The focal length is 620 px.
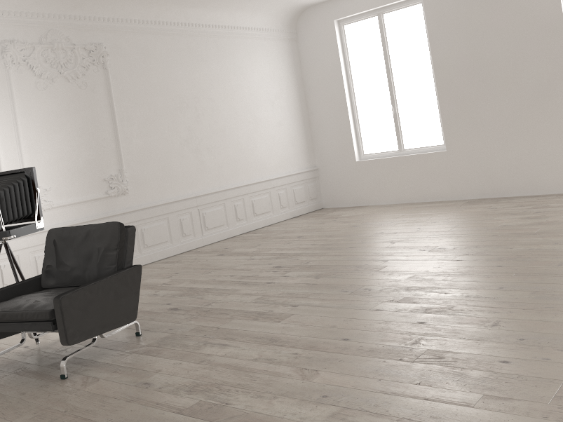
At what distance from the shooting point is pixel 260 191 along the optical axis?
10.6 metres

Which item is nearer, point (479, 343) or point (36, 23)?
point (479, 343)

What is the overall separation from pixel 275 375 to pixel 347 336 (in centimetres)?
73

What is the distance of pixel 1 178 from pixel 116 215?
105 inches

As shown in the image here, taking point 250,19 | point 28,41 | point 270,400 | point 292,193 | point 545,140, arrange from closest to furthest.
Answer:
point 270,400 < point 28,41 < point 545,140 < point 250,19 < point 292,193

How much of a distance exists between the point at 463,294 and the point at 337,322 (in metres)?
1.04

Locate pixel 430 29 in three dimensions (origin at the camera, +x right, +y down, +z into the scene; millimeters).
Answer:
(2461, -2989, 10046)

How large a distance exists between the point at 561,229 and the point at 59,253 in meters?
5.13

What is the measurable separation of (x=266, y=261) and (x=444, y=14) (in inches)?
206

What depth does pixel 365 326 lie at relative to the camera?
458 cm

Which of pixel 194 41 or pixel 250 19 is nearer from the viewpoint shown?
pixel 194 41

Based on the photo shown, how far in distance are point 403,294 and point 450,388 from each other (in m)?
1.91

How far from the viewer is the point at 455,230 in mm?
7678

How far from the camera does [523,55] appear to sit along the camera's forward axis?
30.4 ft

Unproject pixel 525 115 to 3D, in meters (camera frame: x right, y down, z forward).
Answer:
(3.69, -1.45, 9.43)

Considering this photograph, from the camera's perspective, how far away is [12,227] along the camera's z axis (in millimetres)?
5687

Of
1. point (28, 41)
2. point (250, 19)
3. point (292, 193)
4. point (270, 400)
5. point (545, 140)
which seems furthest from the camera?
point (292, 193)

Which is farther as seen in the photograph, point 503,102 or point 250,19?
point 250,19

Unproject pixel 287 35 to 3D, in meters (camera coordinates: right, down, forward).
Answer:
(0.11, -3.30, 11.43)

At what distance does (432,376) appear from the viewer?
356 centimetres

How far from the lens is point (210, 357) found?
4395 millimetres

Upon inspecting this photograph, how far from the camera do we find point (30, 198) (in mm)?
5616

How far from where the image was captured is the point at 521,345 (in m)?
3.80
